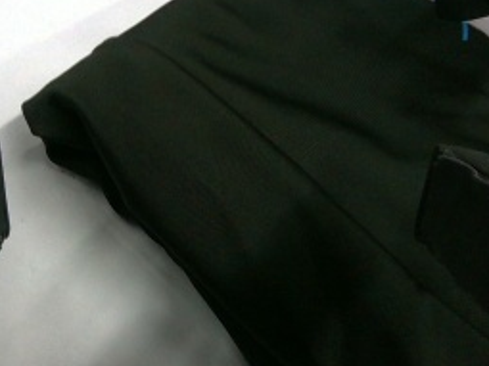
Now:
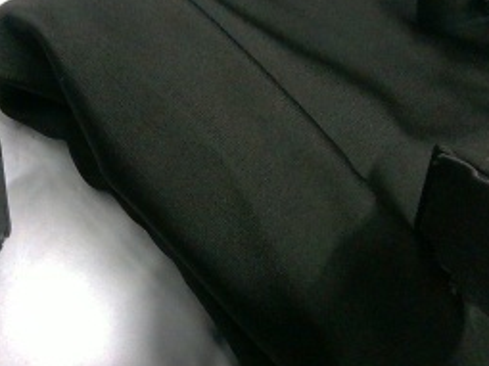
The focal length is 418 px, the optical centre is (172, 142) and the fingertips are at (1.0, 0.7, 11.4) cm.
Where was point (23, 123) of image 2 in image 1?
[67, 168]
